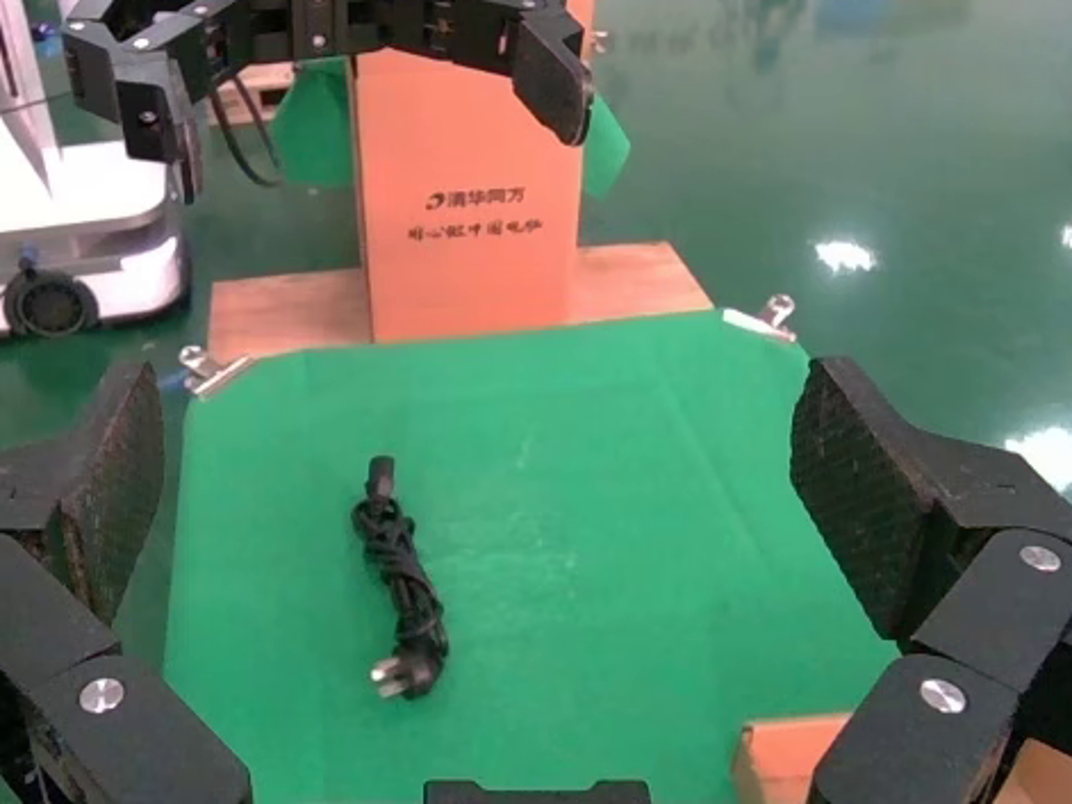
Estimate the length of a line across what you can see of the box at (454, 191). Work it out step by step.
Real size ≈ 41.2 cm
Opposite edges: (360, 197), (581, 185)
Size in pixels = √((581 − 360)² + (197 − 185)²) = 221 px
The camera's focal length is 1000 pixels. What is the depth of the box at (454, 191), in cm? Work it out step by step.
Distance = focal length × real size / size in pixels = 1000 × 41.2 / 221 = 186.4 cm
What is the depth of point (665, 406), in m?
0.91
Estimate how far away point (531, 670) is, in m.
0.67
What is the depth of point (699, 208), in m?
2.48
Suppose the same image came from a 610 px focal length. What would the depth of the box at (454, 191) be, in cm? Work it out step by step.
Distance = focal length × real size / size in pixels = 610 × 41.2 / 221 = 113.7 cm
